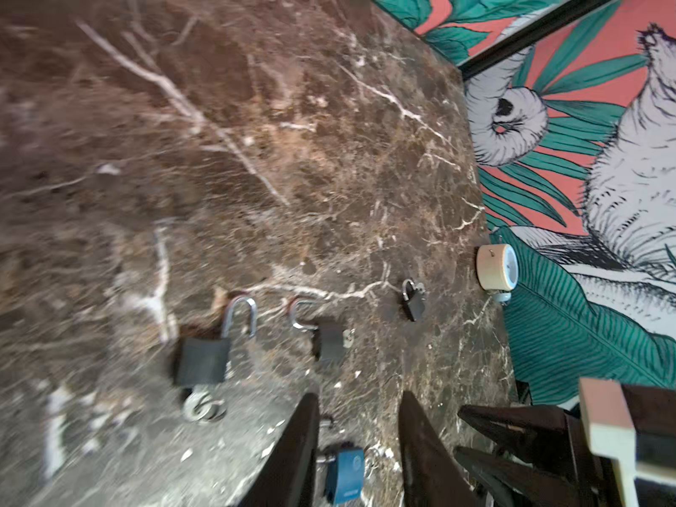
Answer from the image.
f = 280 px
Question: What left-right and up-down translation of the end effector aligns it with the blue padlock at x=344, y=476, leaving depth alone?
Answer: For the TCP to aim directly at the blue padlock at x=344, y=476, the required in-plane correction is 0.7 centimetres left and 19.9 centimetres down.

Question: From the tips of the fingers, how far forward along the approach axis is the blue padlock at x=344, y=476?
Answer: The fingertips would draw level with the blue padlock at x=344, y=476 after a forward move of 7.9 centimetres.

